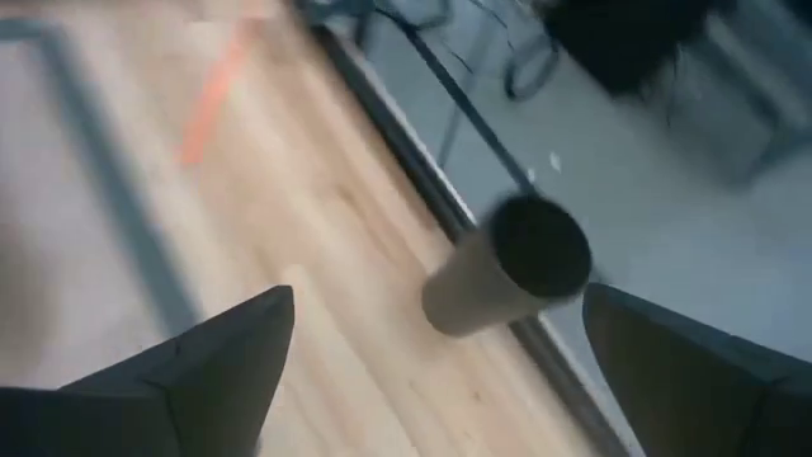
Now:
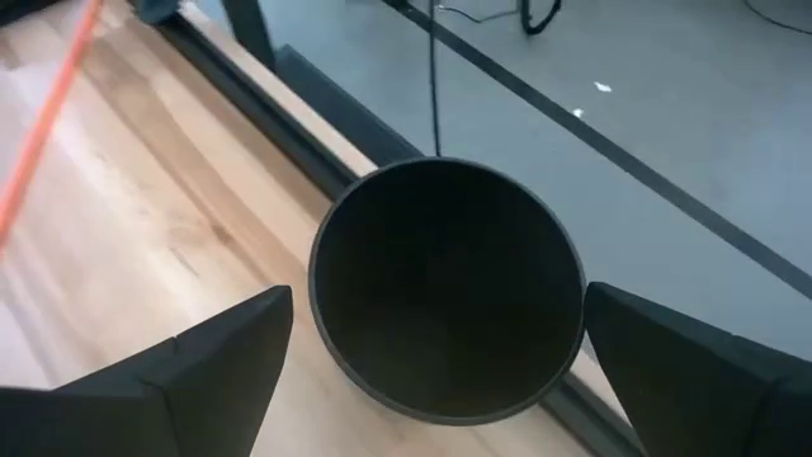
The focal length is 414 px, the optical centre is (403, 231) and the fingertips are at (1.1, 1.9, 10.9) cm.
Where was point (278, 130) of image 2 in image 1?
[391, 131]
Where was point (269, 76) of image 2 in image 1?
[384, 89]
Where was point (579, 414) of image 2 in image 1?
[549, 358]
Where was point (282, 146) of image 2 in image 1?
[391, 144]
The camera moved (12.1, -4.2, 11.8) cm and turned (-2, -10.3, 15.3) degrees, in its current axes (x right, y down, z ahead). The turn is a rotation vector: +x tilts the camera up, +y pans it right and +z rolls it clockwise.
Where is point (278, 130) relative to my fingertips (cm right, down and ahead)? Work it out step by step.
Same point in image 1: (391, 131)
Lens distortion: small
Corrected for the turn = (391, 131) rotated by (2, 10.3, -15.3) degrees = (437, 112)
Shift in x = 437 - 278 = 159 px
Pixels from centre = 437 - 403 = 34 px
Depth = (focal length · move right - pixels from centre · move ahead) / shift = (414 · 12.1 - 34 · 11.8) / 159 = (5009.4 - 401.2) / 159 = 4608.2 / 159 = 29.0 cm
Right of the camera = (x - centre x) · depth / focal length = (278 - 403) · 29.0 / 414 = -8.8 cm
Down from the camera = (y - centre y) · depth / focal length = (130 - 231) · 29.0 / 414 = -7.1 cm
Offset = (right, down, depth) - fingertips = (-8.8, -7.1, 29.0) - (1.1, 1.9, 10.9) = (-9.9, -9.0, 18.1) cm
Between the fingers? no
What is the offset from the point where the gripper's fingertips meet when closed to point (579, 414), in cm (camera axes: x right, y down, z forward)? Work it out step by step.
Same point in image 1: (549, 358)
Lens distortion: small
Corrected for the turn = (549, 358) rotated by (2, 10.3, -15.3) degrees = (667, 297)
Shift in y = 297 - 414 = -117 px
Pixels from centre = 297 - 231 = 66 px
Depth = (focal length · move down - pixels from centre · move ahead) / shift = (414 · (-4.2) - 66 · 11.8) / (-117) = (-1738.8 - 778.8) / (-117) = -2517.6 / (-117) = 21.5 cm
Right of the camera = (x - centre x) · depth / focal length = (579 - 403) · 21.5 / 414 = 9.1 cm
Down from the camera = (y - centre y) · depth / focal length = (414 - 231) · 21.5 / 414 = 9.5 cm
Offset = (right, down, depth) - fingertips = (9.1, 9.5, 21.5) - (1.1, 1.9, 10.9) = (8.0, 7.6, 10.6) cm
Between the fingers? no
